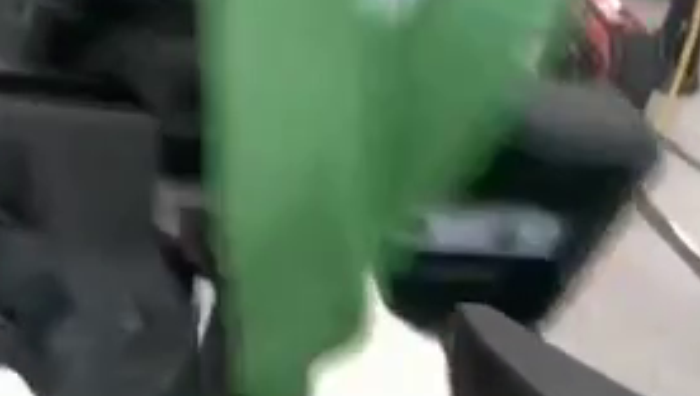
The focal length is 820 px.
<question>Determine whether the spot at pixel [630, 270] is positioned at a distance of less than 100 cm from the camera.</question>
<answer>No.</answer>
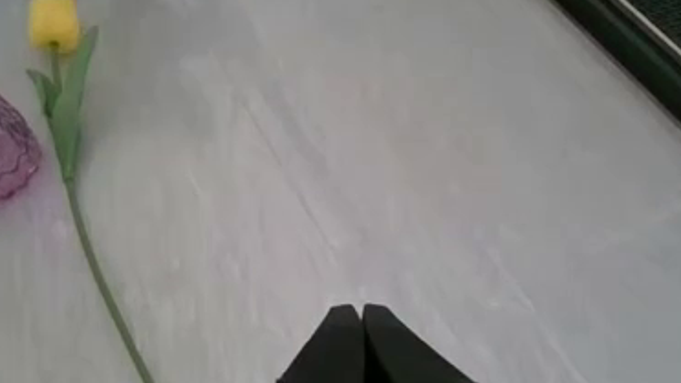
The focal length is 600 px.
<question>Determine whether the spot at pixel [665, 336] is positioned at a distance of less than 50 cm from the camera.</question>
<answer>Yes.</answer>
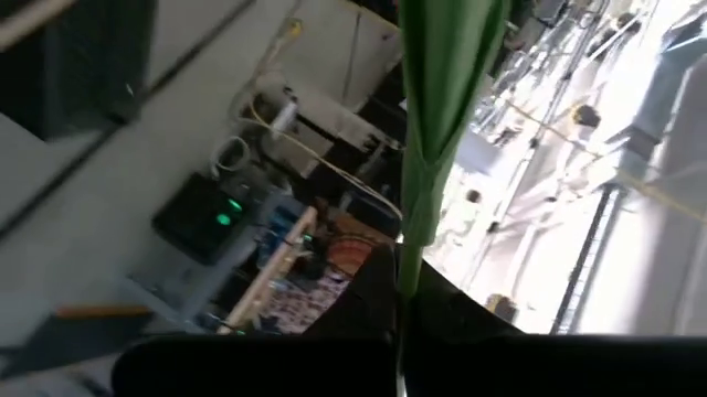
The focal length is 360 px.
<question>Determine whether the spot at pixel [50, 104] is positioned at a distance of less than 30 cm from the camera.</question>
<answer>No.</answer>
